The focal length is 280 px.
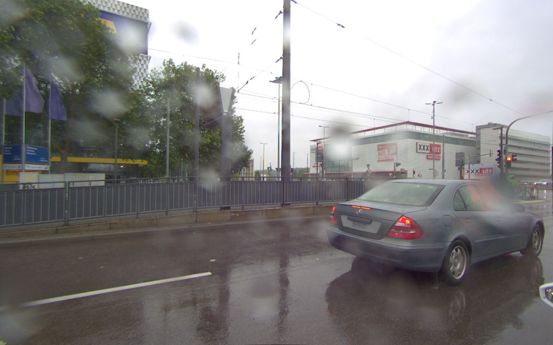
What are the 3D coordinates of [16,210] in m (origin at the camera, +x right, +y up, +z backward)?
(-5.42, -0.72, -5.86)

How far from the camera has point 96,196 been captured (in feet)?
21.8

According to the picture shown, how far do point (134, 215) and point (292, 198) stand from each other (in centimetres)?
474

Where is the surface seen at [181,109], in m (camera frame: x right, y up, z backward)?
(-12.38, 8.01, -36.21)

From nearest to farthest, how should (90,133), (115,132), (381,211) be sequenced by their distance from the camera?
(381,211)
(115,132)
(90,133)

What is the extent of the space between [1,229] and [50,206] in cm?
88

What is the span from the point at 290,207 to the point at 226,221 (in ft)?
7.36

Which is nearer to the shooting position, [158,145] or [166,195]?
[166,195]

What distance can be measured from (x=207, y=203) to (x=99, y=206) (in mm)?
2581

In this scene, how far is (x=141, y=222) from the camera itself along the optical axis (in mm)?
6957

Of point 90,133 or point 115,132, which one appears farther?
point 90,133

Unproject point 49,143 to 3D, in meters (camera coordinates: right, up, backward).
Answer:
(-25.97, 3.36, -32.19)

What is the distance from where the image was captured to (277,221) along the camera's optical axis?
8.44 m

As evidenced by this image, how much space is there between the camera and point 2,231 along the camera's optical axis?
5.66 metres

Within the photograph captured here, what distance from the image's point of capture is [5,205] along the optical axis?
5.79m

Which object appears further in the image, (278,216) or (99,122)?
(99,122)

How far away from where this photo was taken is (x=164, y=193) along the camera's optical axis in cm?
742

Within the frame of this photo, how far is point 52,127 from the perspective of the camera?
110 feet

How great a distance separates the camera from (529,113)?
19.3m

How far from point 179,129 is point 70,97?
1183 centimetres

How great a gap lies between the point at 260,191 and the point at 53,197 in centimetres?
507

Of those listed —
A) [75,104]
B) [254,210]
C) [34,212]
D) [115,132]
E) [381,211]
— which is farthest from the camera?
[75,104]

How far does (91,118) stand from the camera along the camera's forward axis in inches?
1204
